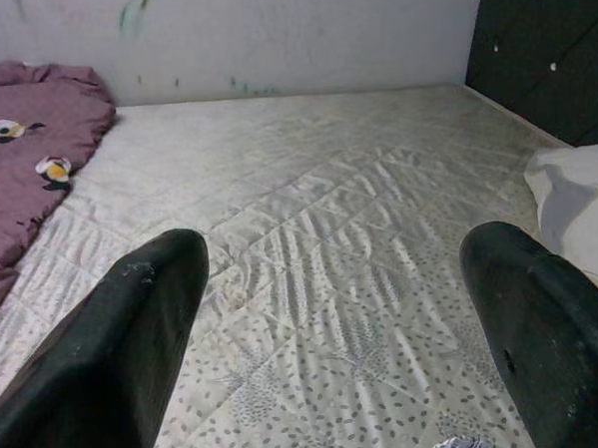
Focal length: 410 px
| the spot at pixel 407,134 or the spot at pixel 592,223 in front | the spot at pixel 592,223 |
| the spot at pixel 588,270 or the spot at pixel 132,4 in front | the spot at pixel 588,270 |
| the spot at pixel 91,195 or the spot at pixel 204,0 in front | the spot at pixel 91,195 |
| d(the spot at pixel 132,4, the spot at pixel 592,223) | 126.8 cm |
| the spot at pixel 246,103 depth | 131.7 cm |
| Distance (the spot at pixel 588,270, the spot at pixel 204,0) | 120.5 cm |
